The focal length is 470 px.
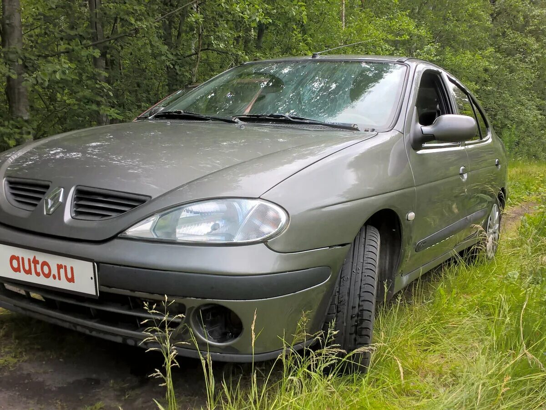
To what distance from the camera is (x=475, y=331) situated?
2244 millimetres

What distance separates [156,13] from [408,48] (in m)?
11.7

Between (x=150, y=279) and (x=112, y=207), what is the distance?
31 cm

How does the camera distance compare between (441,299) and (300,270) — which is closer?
(300,270)

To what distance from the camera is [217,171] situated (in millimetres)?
1640

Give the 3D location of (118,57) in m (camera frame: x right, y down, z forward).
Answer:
(-2.14, -2.04, 6.44)

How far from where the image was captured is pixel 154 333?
148 centimetres

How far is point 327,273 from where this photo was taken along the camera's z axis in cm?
163

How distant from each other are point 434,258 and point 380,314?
63cm

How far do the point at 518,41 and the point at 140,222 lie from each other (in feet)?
75.7

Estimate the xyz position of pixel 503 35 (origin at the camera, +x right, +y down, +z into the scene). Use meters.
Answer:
(10.82, -7.96, 21.84)

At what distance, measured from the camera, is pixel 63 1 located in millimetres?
5527

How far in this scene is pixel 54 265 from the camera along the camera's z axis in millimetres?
1535

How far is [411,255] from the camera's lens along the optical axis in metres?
2.28

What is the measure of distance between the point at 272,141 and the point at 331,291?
2.23ft

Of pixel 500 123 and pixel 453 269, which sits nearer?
pixel 453 269

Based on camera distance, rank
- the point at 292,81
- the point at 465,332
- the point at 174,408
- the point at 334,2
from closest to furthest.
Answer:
the point at 174,408, the point at 465,332, the point at 292,81, the point at 334,2

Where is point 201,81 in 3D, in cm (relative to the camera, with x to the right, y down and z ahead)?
(-131, -227, 853)

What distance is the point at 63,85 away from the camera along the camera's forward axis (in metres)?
5.12

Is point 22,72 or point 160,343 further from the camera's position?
point 22,72

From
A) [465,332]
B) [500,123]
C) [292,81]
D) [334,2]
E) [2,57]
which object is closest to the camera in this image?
[465,332]

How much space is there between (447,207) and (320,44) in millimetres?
9546

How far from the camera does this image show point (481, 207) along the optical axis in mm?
3289
